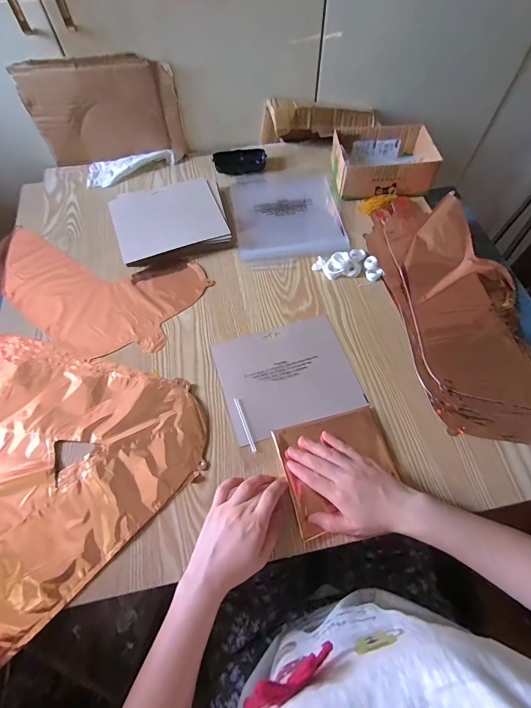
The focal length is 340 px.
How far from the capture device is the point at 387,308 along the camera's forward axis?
1.847 feet

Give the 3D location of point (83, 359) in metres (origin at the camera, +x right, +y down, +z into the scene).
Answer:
(-0.279, 0.008, 0.521)

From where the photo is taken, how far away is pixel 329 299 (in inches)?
22.62

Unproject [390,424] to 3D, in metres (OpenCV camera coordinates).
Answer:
(0.174, 0.098, 0.472)

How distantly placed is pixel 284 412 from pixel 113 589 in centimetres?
28.3

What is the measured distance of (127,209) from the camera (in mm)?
638

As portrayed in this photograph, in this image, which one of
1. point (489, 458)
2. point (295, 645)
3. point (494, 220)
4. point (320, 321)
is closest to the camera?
point (295, 645)

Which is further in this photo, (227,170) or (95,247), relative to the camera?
(227,170)

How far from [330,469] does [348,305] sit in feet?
0.91

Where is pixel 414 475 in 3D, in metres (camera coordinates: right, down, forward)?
(0.193, 0.156, 0.439)

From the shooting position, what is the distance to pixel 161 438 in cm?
46.6

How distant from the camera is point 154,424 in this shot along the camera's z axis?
1.554 ft

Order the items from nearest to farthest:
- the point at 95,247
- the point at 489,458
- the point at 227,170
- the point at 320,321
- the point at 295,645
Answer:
the point at 295,645 < the point at 489,458 < the point at 320,321 < the point at 95,247 < the point at 227,170

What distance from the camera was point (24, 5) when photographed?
1.738ft

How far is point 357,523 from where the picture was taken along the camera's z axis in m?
0.39

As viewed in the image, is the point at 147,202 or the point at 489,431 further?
the point at 147,202

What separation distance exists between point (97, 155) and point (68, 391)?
0.55 meters

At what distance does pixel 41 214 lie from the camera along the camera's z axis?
68.9 centimetres

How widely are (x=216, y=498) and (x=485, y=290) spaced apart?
0.56m

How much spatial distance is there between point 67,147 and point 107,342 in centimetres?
47.7

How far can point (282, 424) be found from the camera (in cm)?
46.7

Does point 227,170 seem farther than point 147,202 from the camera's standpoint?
Yes

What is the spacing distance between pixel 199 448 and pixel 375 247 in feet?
1.51
